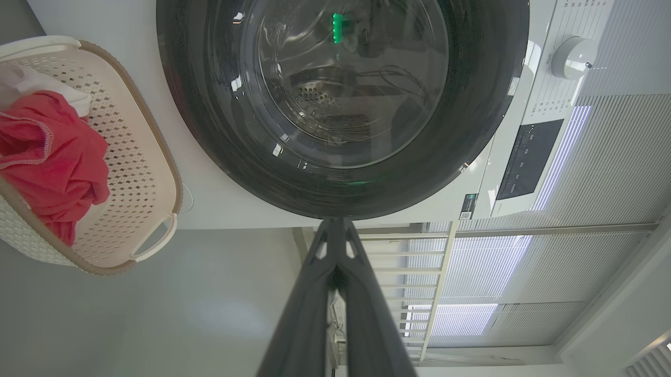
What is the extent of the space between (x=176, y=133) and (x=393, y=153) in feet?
1.25

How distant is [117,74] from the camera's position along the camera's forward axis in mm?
363

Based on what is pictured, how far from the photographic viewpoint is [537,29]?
30.5cm

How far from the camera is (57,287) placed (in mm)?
361

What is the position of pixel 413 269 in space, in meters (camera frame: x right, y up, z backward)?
(0.562, -0.639, -1.855)

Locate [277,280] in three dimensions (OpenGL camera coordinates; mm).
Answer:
(-304, -502, -1300)

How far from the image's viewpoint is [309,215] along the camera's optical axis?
456 mm

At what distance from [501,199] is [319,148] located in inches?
13.72

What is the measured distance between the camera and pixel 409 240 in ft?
5.84

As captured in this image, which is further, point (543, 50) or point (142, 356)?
point (142, 356)

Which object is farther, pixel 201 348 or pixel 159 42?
pixel 201 348

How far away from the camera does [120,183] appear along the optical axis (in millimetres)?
454

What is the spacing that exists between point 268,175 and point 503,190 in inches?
16.42

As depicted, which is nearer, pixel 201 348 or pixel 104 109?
pixel 104 109

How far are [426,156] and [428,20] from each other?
192mm

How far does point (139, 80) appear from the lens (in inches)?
15.21

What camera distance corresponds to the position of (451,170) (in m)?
0.40

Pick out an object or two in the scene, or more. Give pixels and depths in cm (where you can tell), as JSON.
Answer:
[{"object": "clothes", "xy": [52, 163]}, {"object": "basket", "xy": [152, 173], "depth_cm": 45.5}, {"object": "door", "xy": [340, 104], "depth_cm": 43.1}]
